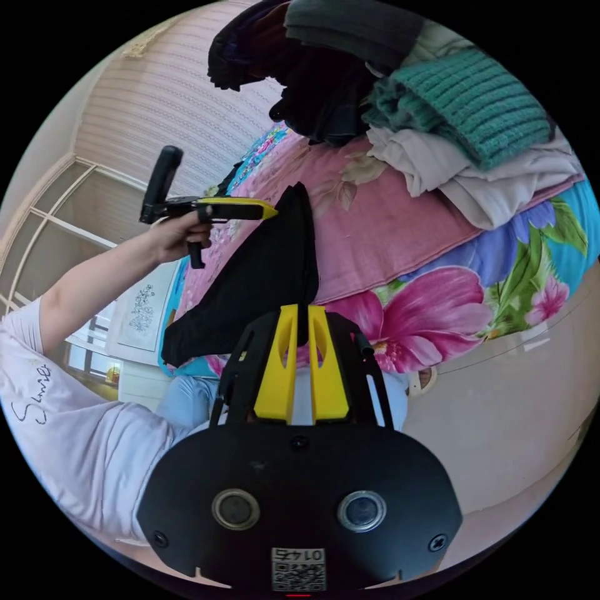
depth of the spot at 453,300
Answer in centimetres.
12.1
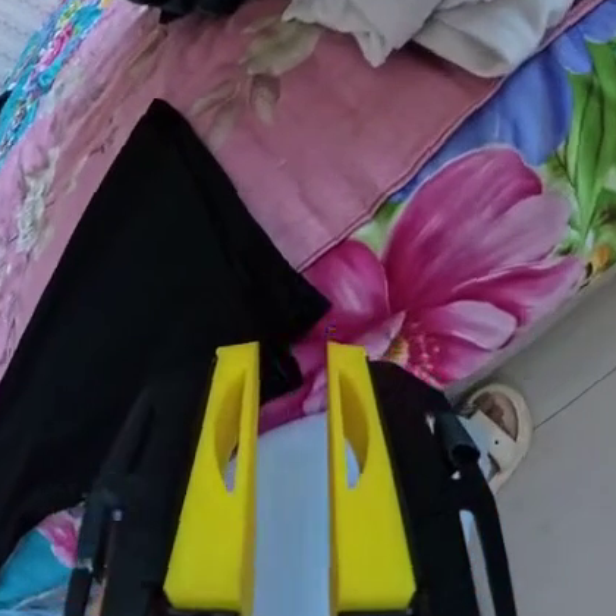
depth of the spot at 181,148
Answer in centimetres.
30.8
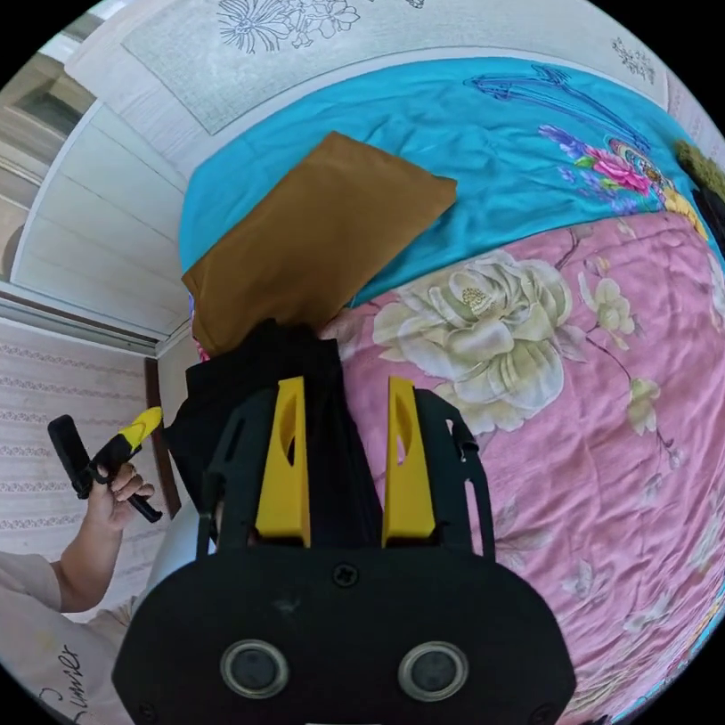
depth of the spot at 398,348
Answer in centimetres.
21.4
